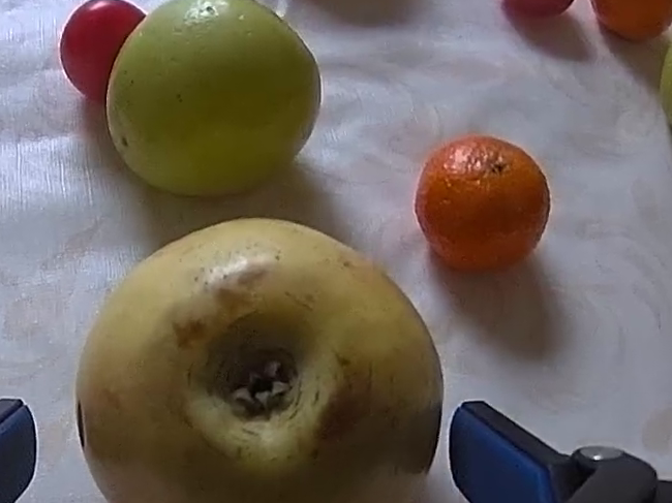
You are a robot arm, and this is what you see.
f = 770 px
1. If the green apple at (213, 95) were packed so it is in the same image column as the red fruit at (92, 39), would that mean pushing it right?
no
2. With pixel columns counted from the left edge, is the centre column minus the red fruit at (92, 39)'s column positive or negative?
positive
